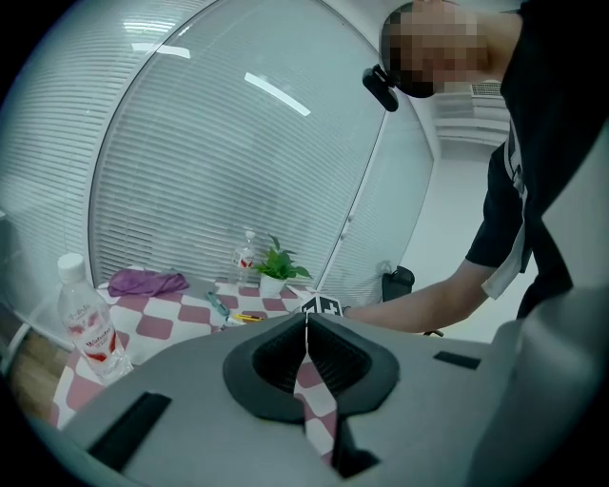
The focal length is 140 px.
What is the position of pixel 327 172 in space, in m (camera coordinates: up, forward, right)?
(0.338, 0.639, 0.106)

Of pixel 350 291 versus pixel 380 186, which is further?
pixel 350 291

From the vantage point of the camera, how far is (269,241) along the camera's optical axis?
61.0 cm

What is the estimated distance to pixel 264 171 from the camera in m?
0.50

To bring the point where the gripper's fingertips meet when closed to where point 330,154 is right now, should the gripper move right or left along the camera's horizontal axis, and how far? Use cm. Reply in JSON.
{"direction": "right", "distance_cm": 11.1}

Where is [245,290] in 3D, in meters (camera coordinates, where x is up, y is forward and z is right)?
(-0.188, 0.526, -0.239)

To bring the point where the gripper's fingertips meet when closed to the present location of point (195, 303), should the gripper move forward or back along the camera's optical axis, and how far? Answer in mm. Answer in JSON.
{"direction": "forward", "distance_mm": 235}

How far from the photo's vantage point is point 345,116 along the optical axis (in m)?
0.57

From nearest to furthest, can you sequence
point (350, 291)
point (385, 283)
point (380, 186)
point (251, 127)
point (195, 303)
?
1. point (195, 303)
2. point (251, 127)
3. point (380, 186)
4. point (350, 291)
5. point (385, 283)

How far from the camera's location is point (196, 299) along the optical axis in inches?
14.31

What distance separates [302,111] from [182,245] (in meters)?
0.72

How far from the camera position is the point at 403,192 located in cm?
105.9

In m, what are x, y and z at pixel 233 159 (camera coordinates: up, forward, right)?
(0.298, 0.434, -0.254)

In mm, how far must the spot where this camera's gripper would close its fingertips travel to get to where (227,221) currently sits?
509

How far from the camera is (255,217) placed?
1.792ft

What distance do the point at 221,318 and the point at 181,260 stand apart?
29.2 centimetres

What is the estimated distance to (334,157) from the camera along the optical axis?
62.7 centimetres

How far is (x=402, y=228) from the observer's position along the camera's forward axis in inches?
48.96

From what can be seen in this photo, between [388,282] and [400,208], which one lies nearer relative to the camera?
[400,208]

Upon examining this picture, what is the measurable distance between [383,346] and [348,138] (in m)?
0.84

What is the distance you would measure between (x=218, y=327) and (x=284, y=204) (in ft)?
1.63

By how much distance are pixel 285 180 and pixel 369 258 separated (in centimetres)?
87.1

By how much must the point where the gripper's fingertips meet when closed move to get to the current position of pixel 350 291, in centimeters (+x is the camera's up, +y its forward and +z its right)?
(-34.0, 98.8, 35.7)

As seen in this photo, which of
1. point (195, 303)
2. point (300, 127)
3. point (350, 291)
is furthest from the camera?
point (350, 291)

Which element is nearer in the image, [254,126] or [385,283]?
[254,126]

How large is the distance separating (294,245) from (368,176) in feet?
2.01

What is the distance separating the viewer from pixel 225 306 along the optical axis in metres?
0.38
